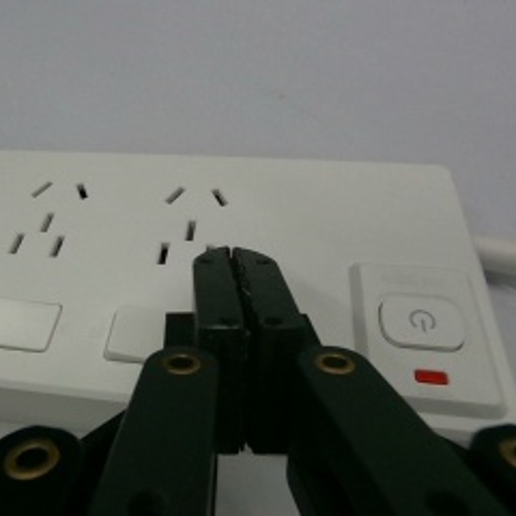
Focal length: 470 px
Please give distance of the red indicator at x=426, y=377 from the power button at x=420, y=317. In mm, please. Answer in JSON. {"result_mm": 15}
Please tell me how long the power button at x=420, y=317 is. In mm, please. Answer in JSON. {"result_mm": 18}
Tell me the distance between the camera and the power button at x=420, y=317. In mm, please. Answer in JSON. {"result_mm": 108}
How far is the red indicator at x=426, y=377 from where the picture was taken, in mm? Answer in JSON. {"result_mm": 98}
